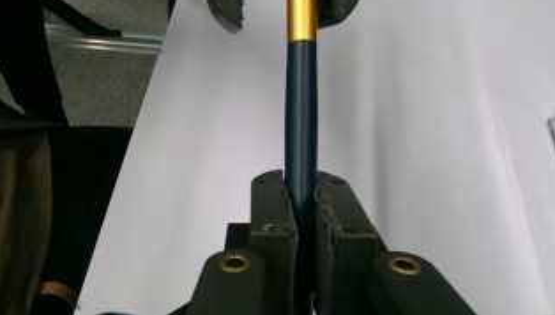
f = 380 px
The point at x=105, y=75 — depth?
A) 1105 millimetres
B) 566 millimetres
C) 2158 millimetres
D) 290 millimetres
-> A
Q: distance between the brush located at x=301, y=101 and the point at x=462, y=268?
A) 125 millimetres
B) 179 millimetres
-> B
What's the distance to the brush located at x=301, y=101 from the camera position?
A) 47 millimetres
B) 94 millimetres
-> B
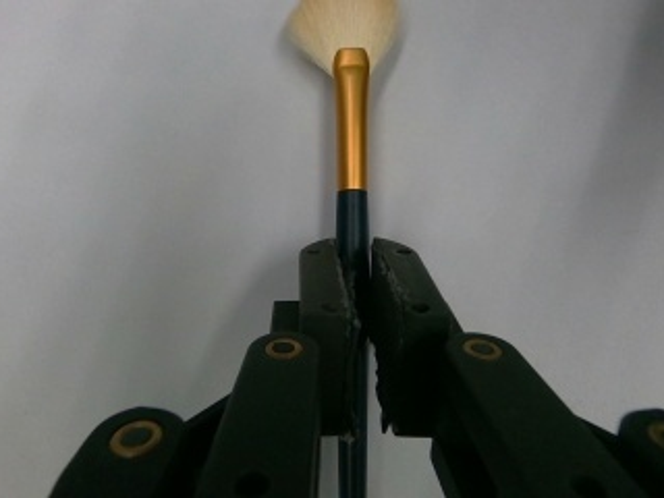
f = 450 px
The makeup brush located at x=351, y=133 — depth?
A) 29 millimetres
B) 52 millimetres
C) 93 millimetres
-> C
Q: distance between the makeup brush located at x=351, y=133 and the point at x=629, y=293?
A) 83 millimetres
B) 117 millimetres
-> A
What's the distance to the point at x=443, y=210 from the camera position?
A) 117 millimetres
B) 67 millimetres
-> A
